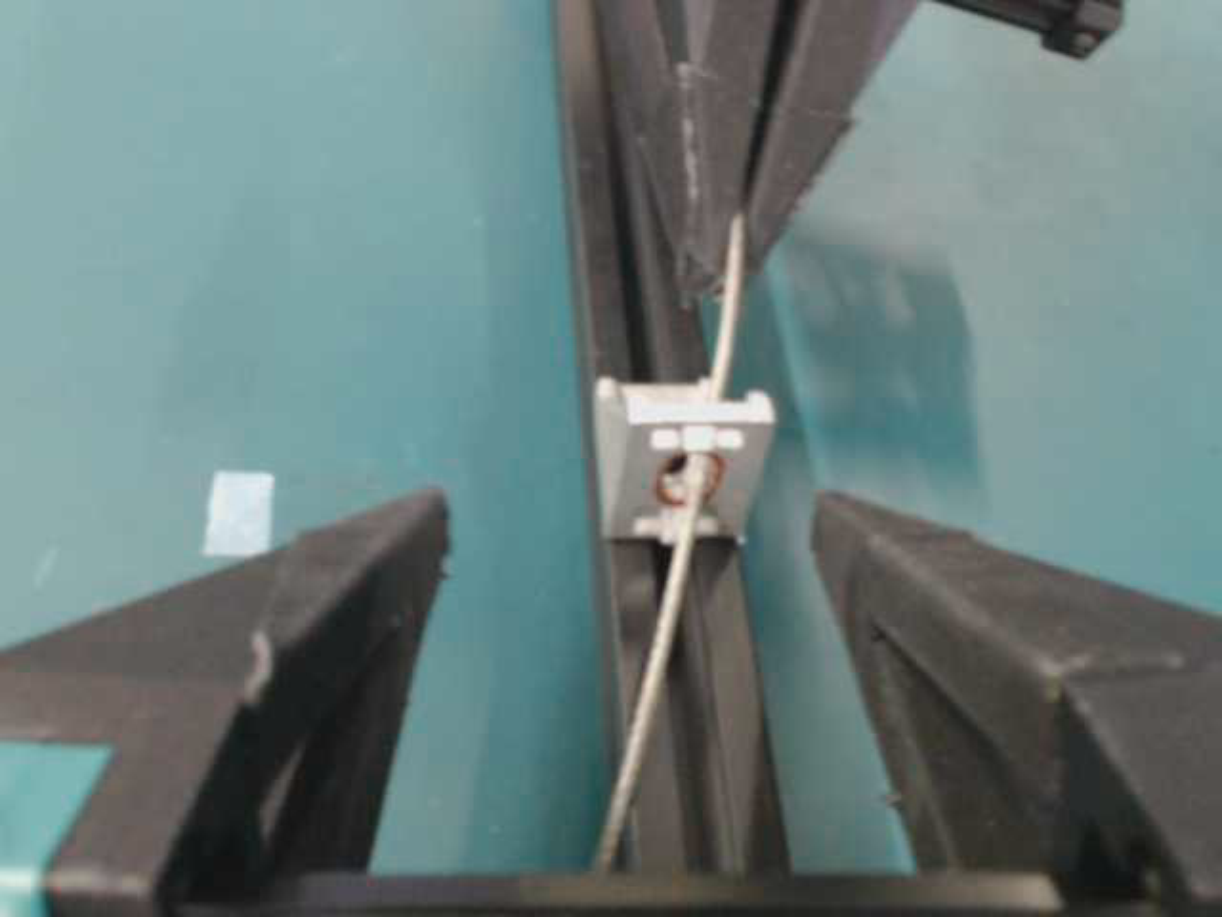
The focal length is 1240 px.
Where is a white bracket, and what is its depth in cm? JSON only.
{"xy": [646, 425], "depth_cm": 16.3}
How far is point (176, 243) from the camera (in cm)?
27.0
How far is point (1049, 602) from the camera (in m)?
0.101
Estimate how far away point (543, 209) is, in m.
0.288
